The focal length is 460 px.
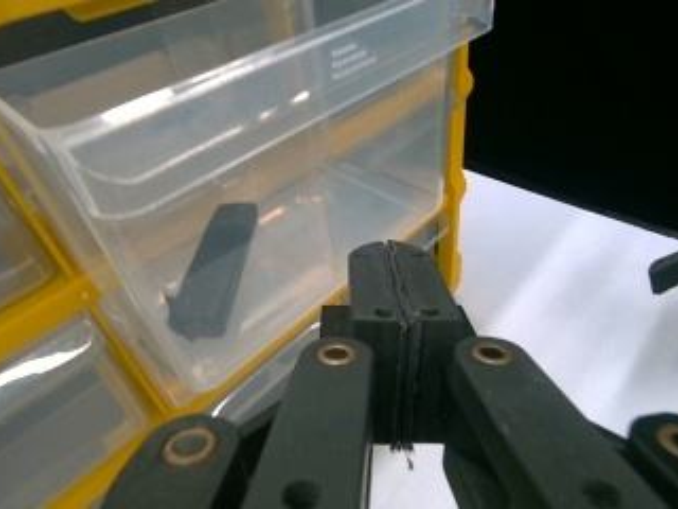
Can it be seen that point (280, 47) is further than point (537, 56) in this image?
No

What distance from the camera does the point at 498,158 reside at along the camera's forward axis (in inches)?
55.76

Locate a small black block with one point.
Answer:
(215, 272)

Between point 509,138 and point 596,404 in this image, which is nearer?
point 596,404

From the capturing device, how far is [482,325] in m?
0.399

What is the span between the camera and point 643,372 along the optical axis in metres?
0.348

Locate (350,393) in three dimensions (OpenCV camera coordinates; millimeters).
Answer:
(2, 19, 65)

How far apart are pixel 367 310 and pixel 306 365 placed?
1.9cm

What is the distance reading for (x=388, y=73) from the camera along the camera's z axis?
10.6 centimetres

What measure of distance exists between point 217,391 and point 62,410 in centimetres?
7.7

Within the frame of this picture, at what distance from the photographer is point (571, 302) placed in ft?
1.332

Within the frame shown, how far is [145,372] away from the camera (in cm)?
20.8

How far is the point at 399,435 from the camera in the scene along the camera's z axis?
0.085 meters

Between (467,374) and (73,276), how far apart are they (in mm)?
152

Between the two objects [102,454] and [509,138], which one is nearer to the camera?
[102,454]

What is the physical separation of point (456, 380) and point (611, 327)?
0.374 metres

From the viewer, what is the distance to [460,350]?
0.075m

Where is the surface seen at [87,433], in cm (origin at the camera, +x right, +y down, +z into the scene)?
(-11.0, 7.9, 20.0)
